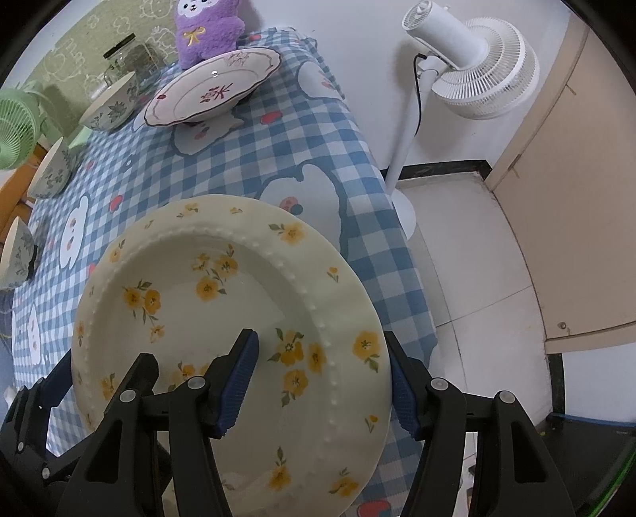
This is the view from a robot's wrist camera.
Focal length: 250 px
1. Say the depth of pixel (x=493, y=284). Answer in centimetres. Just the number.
84.0
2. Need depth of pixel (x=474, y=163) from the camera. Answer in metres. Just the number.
0.929
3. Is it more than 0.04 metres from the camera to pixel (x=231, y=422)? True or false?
True
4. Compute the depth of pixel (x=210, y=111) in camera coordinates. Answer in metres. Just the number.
0.186
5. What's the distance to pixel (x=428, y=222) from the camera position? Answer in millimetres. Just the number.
945
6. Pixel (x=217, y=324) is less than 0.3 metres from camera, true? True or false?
True
